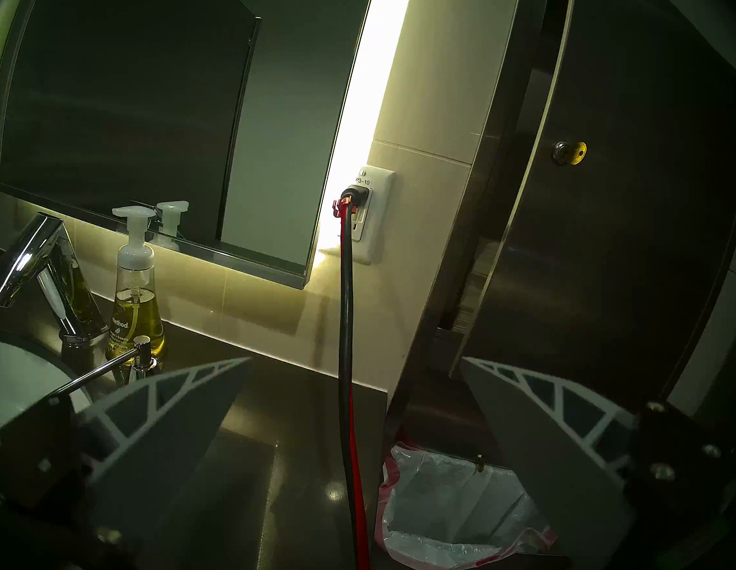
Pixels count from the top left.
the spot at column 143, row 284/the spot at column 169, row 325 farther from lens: The spot at column 169, row 325.
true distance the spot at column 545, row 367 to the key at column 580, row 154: 28.7 centimeters.
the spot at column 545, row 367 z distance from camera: 43.6 centimeters.
